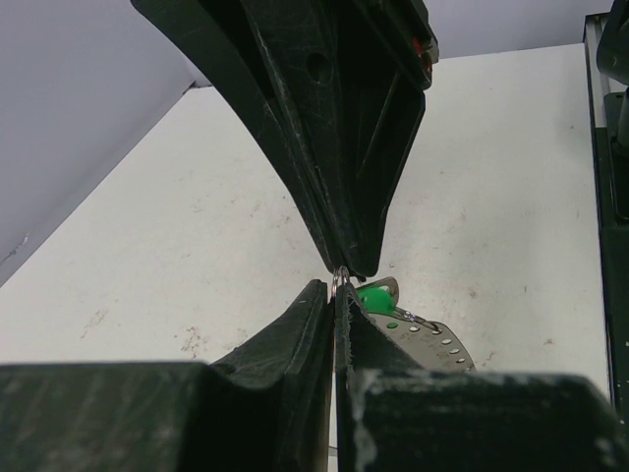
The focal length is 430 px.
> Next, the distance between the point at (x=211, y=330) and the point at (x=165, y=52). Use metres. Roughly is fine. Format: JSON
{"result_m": 0.66}
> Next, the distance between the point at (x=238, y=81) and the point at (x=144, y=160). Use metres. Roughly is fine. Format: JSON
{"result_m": 0.63}
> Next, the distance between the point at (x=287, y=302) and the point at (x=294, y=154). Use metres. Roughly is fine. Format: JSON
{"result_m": 0.28}
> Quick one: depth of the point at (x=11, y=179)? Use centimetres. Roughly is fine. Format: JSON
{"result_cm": 64}
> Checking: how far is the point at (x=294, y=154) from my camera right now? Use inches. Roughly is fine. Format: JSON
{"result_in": 6}
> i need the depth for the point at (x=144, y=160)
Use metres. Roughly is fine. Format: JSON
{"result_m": 0.72}
